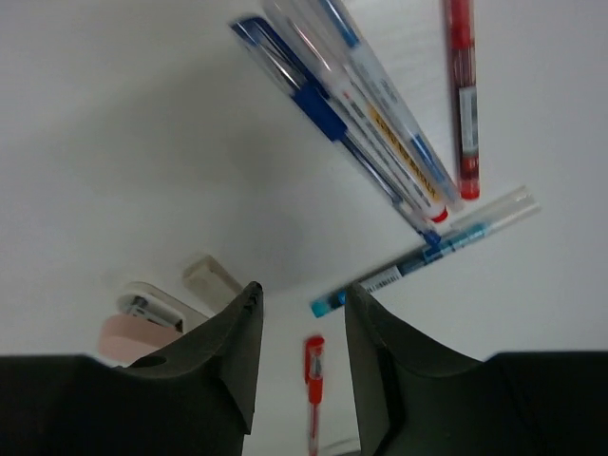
point column 133, row 286 or the red pen seen at column 462, row 96 farther away: point column 133, row 286
depth of the blue pens seen at column 318, row 109 (mm): 167
depth at the table seen at column 142, row 142 (mm): 178
deeper of point column 264, row 421 and the teal pen seen at column 423, row 251: point column 264, row 421
nearest to cam (point column 534, row 318|point column 120, row 103): point column 120, row 103
point column 123, row 123 z distance from camera (mm): 174
line length the blue pens seen at column 318, row 109 to the table seen at column 142, row 142 (mm): 86
